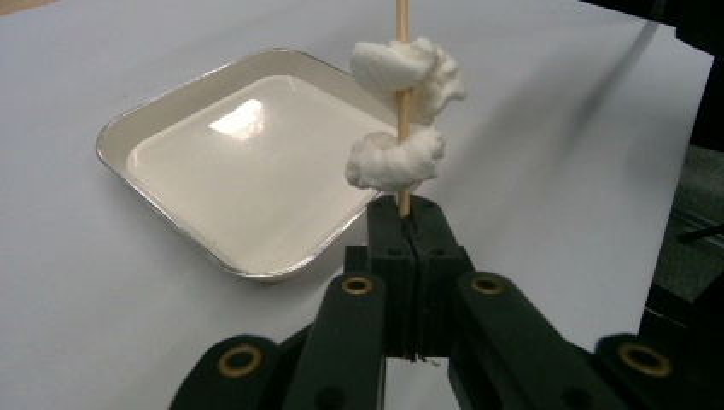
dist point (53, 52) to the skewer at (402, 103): 32.7 centimetres.
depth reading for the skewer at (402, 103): 9.3 centimetres.
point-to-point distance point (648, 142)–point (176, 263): 30.6 centimetres.
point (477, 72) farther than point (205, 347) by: 15.4 centimetres.
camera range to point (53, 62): 27.6 centimetres.
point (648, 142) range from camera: 25.6 centimetres.
